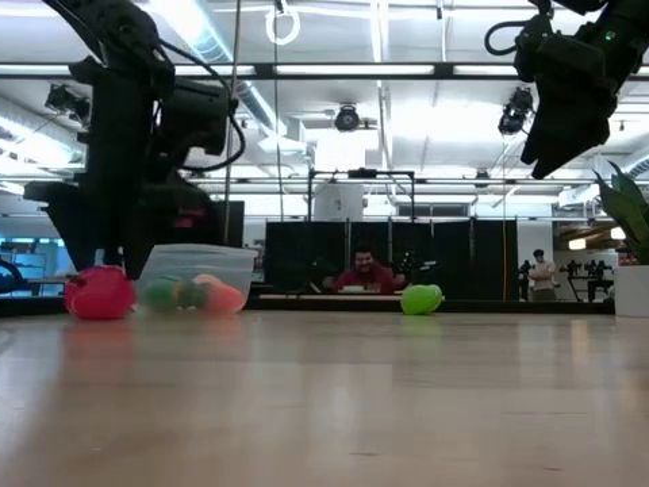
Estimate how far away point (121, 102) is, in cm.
44.7
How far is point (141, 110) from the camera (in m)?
0.461
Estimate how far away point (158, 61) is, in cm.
45.8
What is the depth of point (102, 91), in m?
0.446
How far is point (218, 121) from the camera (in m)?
0.490
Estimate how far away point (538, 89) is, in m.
0.410
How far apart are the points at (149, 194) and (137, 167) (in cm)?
6.1
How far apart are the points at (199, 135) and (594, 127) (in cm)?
45.2
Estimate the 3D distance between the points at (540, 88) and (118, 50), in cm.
41.9
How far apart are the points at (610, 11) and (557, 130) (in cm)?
12.6
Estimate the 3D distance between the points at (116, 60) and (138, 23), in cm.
4.4
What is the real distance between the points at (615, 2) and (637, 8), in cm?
2.2
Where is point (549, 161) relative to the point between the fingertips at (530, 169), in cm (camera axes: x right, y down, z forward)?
2.7, -1.2, 2.0
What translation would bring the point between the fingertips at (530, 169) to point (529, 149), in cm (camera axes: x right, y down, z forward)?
-1.2, -1.4, -3.3
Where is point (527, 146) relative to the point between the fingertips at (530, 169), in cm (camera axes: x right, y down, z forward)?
-1.3, -1.7, -3.2
